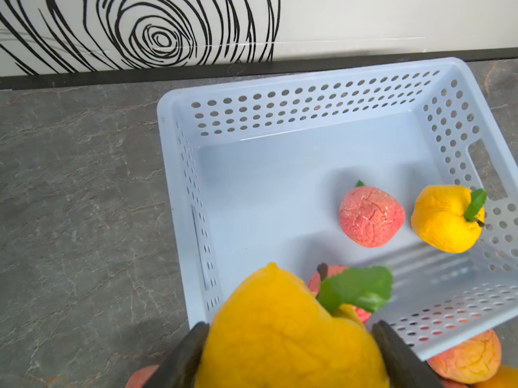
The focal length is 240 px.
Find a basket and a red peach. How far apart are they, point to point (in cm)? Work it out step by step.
Basket: pixel (268, 145), depth: about 29.7 cm
Red peach: pixel (370, 213), depth: about 23.7 cm
Offset in the image plane: about 13.0 cm
Depth offset = 29.7 - 23.7 = 6.0 cm
Total distance = sqrt(offset in the image plane^2 + depth offset^2) = sqrt(13.0^2 + 6.0^2) = 14.3 cm
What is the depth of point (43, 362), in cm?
21.2
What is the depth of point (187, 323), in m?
0.24
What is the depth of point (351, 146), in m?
0.32
